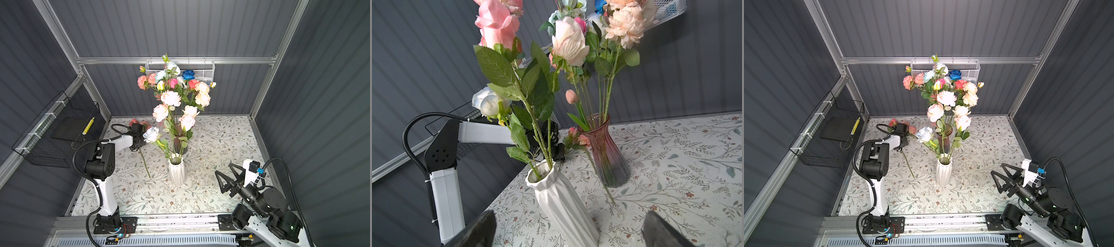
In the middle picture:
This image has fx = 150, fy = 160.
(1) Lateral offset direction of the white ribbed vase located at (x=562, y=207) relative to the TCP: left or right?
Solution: left
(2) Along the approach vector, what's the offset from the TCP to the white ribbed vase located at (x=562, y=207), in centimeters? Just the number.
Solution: 14.9
